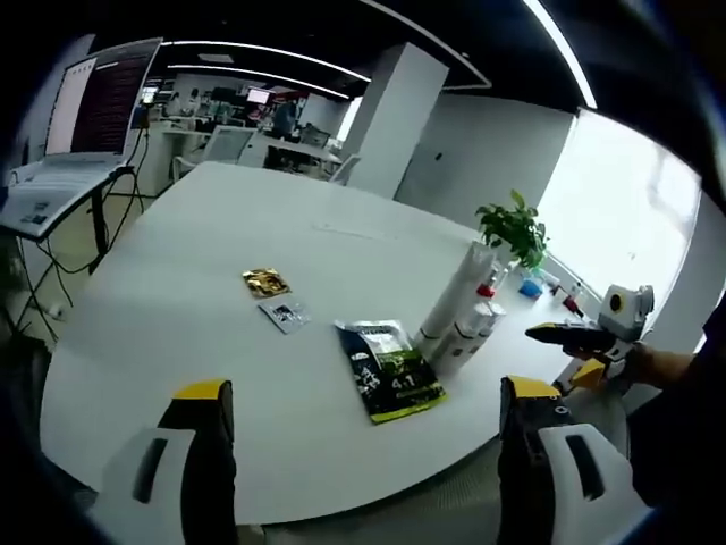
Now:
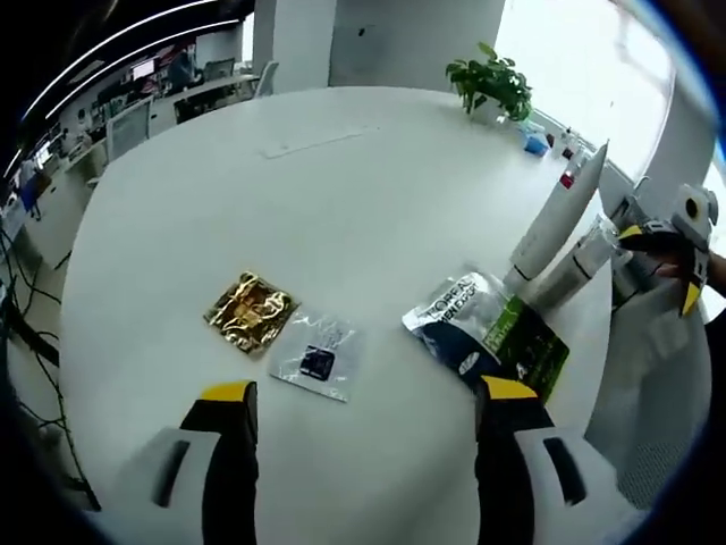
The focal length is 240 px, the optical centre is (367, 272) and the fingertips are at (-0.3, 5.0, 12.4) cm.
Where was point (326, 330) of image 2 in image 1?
[296, 306]
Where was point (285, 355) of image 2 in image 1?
[270, 303]
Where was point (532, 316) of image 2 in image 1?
[423, 363]
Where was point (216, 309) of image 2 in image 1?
[249, 271]
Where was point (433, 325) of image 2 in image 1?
[350, 332]
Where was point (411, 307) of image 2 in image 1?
[344, 319]
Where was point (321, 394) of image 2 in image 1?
[277, 325]
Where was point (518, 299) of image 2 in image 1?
[418, 350]
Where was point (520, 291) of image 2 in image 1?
[421, 345]
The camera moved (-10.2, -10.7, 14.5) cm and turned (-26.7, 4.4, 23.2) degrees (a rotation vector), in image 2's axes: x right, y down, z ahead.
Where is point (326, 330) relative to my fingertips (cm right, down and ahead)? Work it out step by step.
Match in image 1: (296, 306)
Lens distortion: small
Corrected for the turn = (296, 306) rotated by (26.7, -4.4, -23.2) degrees = (271, 225)
Shift in y = 225 - 330 = -105 px
Pixels from centre = 225 - 272 = -47 px
Depth = (focal length * move down - pixels from centre * move ahead) / shift = (240 * (-10.7) - (-47) * 14.5) / (-105) = (-2568 - (-681.5)) / (-105) = -1886.5 / (-105) = 18.0 cm
Right of the camera ~ -3.2 cm
Down from the camera ~ 4.5 cm
From the fingertips = (right, down, depth) - fingertips = (-3.2, 4.5, 18.0) - (-0.3, 5.0, 12.4) = (-2.9, -0.5, 5.6) cm
Between the fingers? no
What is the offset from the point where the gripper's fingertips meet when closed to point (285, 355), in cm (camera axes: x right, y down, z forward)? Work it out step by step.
Match in image 1: (270, 303)
Lens distortion: small
Corrected for the turn = (270, 303) rotated by (26.7, -4.4, -23.2) degrees = (245, 233)
Shift in y = 233 - 355 = -122 px
Pixels from centre = 233 - 272 = -39 px
Depth = (focal length * move down - pixels from centre * move ahead) / shift = (240 * (-10.7) - (-39) * 14.5) / (-122) = (-2568 - (-565.5)) / (-122) = -2002.5 / (-122) = 16.4 cm
Right of the camera ~ -6.1 cm
Down from the camera ~ 6.2 cm
From the fingertips = (right, down, depth) - fingertips = (-6.1, 6.2, 16.4) - (-0.3, 5.0, 12.4) = (-5.8, 1.2, 4.0) cm
Between the fingers? no
